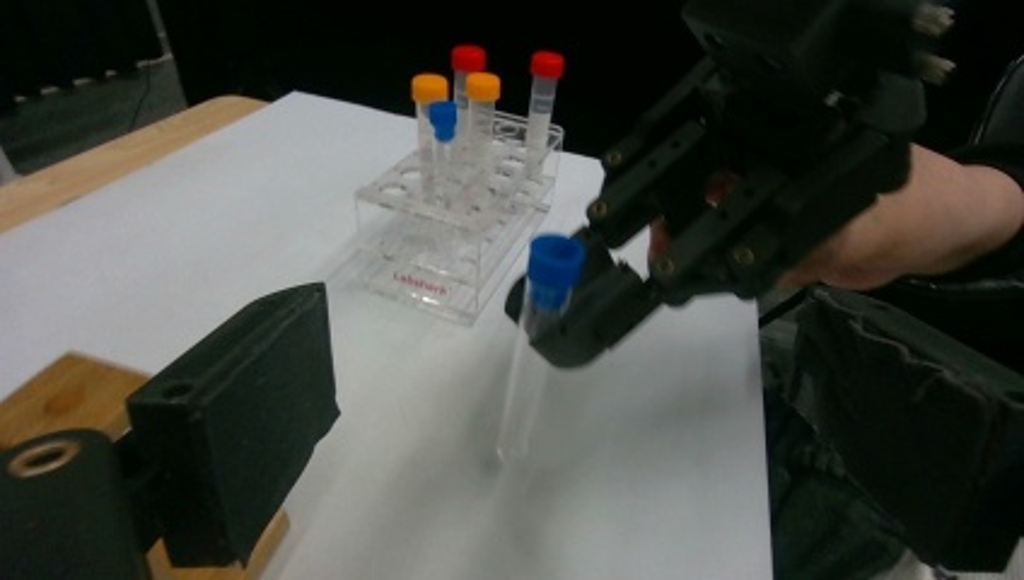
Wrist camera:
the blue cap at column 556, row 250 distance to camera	17 cm
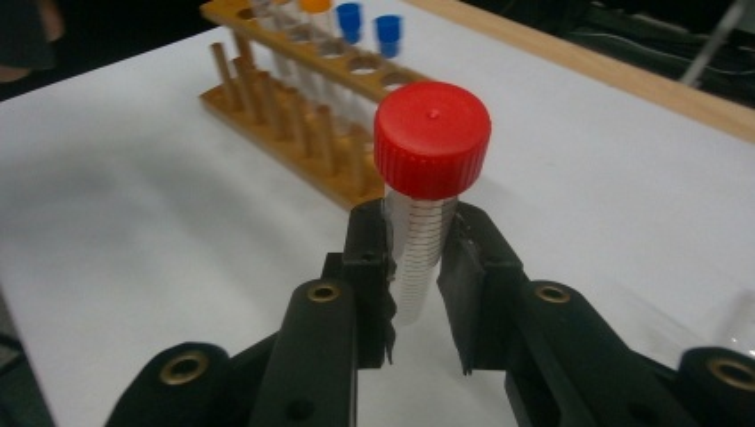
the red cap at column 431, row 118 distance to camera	6 cm
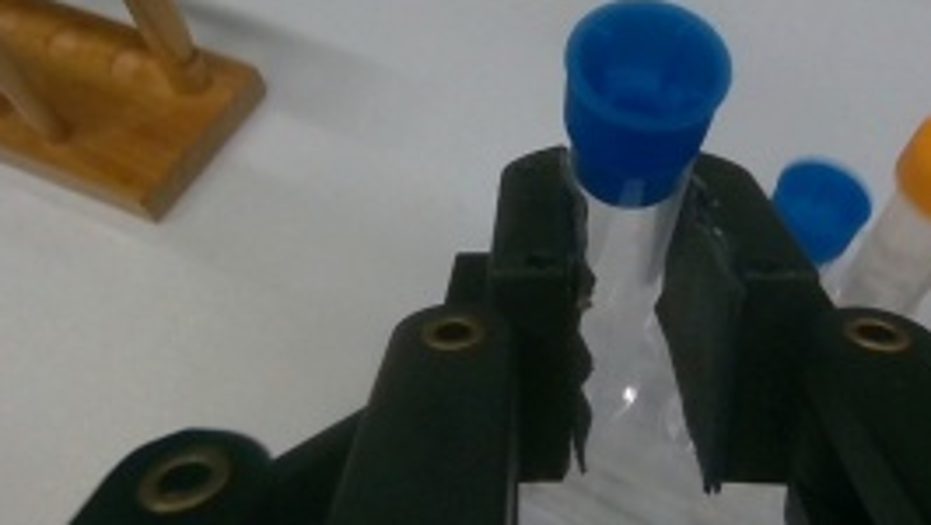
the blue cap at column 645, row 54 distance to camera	7 cm
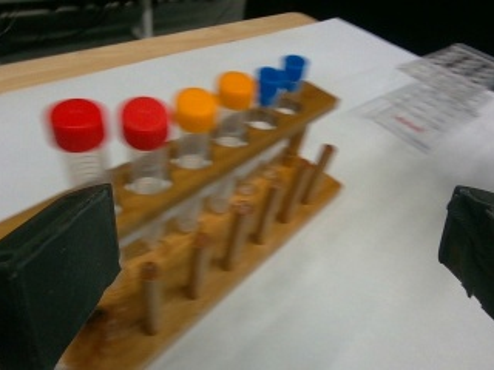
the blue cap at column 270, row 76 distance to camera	19 cm
